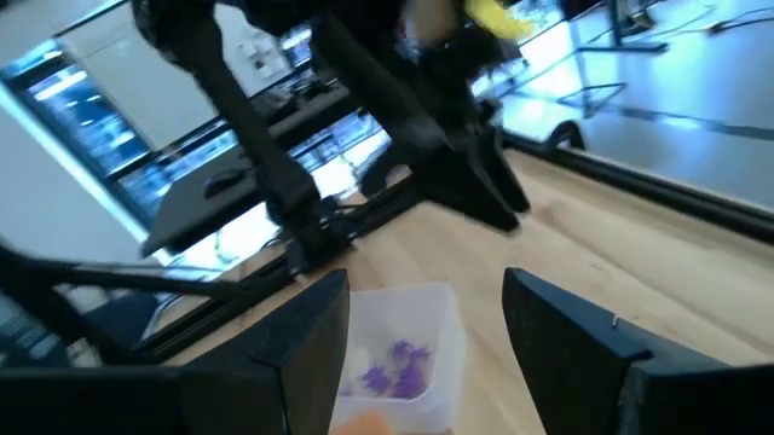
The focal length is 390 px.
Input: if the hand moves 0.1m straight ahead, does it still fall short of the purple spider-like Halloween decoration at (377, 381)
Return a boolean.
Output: true
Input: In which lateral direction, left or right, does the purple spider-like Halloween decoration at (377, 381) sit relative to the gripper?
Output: Left, judging by the image.
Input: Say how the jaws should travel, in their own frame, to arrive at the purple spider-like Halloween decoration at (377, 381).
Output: It's 0.029m left, 0.249m down and 0.227m forward.
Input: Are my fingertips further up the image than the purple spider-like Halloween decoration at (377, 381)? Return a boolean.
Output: True.
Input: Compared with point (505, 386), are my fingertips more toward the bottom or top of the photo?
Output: The fingertips are nearer the top of the photo than point (505, 386).
